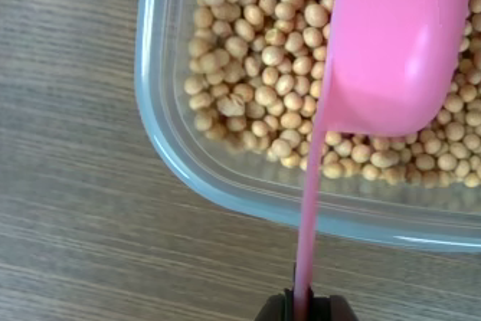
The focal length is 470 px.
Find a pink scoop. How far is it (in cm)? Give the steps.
Pixel: (401, 12)
Edge pixels: (334, 9), (460, 33)
Apparent size = sqrt((460 - 334)^2 + (33 - 9)^2) = 128 px
Actual size: about 3.6 cm
Distance from the camera = focal length * actual size / apparent size = 470 * 3.6 / 128 = 13.2 cm
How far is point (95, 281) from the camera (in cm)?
21.7
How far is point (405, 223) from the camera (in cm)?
14.3
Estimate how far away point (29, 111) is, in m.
0.20
